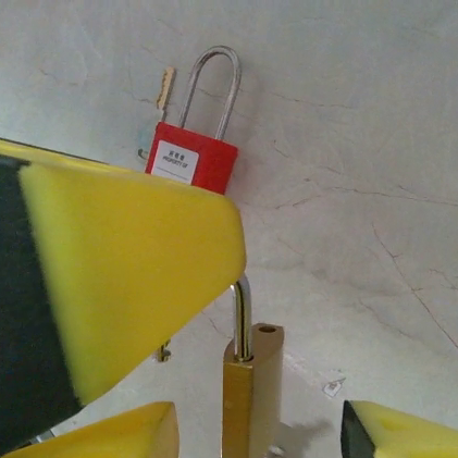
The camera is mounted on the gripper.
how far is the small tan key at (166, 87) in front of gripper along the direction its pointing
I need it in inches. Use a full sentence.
In the gripper's forward direction, the gap from the tips to the small tan key at (166, 87) measures 7.1in.
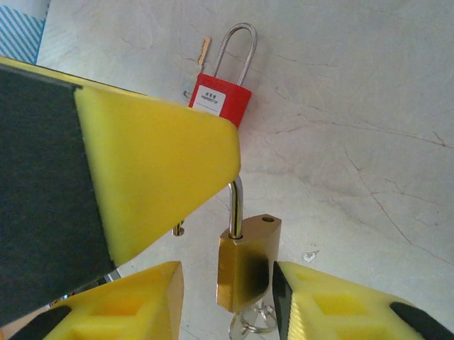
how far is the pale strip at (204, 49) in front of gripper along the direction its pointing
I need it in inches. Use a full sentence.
In the gripper's forward direction, the gap from the tips to the pale strip at (204, 49) measures 7.1in.
